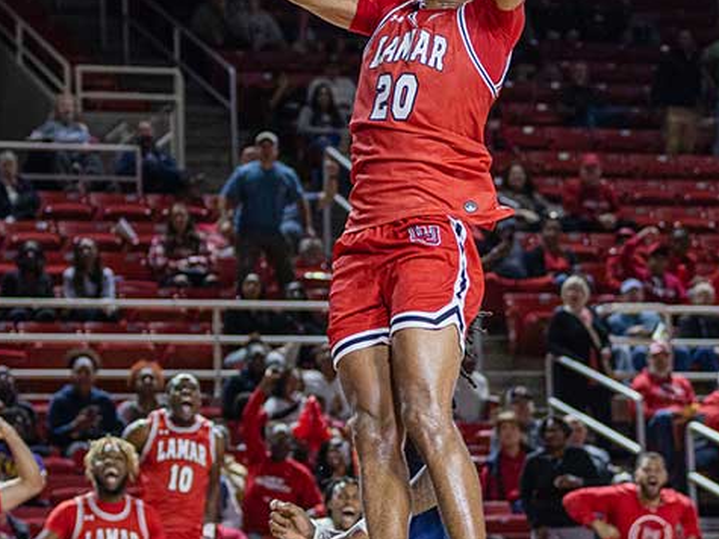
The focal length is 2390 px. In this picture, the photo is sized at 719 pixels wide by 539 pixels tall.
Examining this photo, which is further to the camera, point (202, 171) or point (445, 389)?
point (202, 171)

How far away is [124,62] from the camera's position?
24.4 m

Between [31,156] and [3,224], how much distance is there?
3.76m

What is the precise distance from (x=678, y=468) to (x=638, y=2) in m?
11.8

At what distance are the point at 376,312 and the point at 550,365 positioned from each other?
34.6 feet

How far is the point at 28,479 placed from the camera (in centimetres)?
1252

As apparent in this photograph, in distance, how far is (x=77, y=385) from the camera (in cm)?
1562

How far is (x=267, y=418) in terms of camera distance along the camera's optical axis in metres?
15.0

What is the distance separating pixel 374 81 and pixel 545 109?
56.3 feet

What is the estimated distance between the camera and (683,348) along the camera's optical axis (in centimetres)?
1804

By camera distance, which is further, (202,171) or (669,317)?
(202,171)

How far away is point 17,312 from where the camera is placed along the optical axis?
57.4 feet

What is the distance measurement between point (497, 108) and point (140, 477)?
10950 millimetres

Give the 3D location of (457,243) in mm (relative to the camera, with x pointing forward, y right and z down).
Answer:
(6477, 267, -72)

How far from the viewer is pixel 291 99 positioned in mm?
22374

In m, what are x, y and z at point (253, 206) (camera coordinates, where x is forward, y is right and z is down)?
(17.54, -0.78, -0.46)

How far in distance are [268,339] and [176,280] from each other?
143 centimetres

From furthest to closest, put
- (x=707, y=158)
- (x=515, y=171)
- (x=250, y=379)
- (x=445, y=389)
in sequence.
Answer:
1. (x=707, y=158)
2. (x=515, y=171)
3. (x=250, y=379)
4. (x=445, y=389)

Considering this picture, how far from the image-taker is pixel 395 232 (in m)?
6.48

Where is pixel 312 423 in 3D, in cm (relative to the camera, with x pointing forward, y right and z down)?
(1487, -29, 95)

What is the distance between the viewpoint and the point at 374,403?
21.1 ft

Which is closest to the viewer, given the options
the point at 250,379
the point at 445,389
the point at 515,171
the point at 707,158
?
the point at 445,389

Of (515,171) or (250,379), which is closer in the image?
(250,379)
